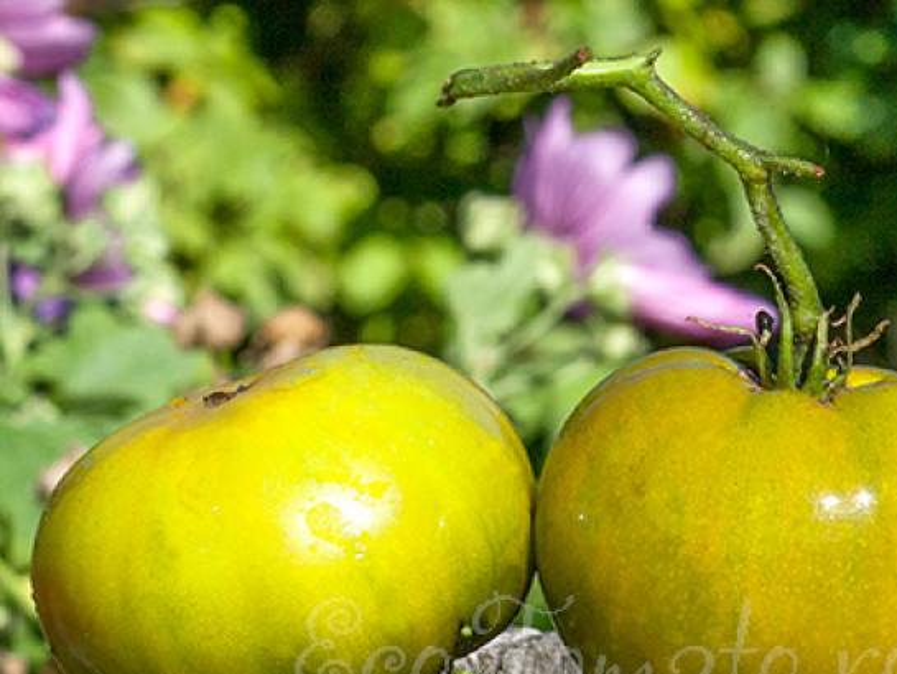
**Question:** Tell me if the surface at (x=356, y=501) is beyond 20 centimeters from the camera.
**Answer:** Yes.

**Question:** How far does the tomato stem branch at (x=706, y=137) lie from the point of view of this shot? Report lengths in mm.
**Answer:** 422 millimeters.

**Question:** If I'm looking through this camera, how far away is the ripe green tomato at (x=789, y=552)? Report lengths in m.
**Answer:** 0.405 meters.

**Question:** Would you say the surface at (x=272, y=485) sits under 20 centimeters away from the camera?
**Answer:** No.

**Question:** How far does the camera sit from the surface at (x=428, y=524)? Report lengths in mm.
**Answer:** 420 millimeters.

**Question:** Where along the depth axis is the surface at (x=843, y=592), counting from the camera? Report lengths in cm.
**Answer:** 40.6 centimeters.

